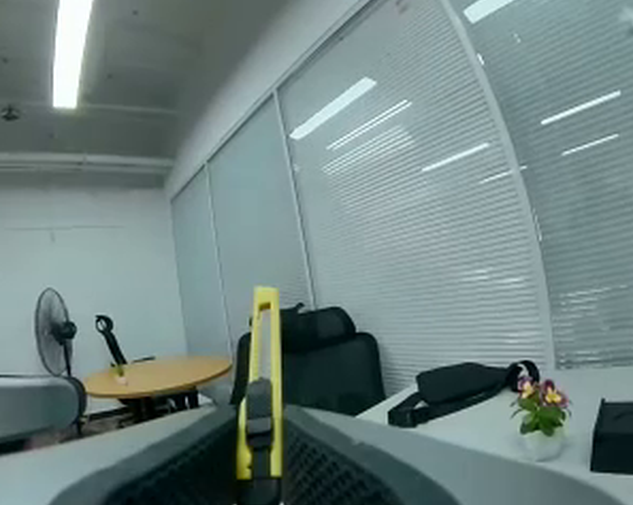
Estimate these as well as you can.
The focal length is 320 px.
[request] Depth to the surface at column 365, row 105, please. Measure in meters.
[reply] I'd estimate 1.407 m.
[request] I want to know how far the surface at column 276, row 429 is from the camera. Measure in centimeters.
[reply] Depth: 10.1 cm.
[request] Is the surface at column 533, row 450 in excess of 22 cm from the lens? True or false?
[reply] True
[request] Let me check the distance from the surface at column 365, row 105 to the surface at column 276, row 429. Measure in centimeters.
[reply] My estimate is 151.6 cm.
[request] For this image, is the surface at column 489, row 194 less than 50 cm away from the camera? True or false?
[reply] False
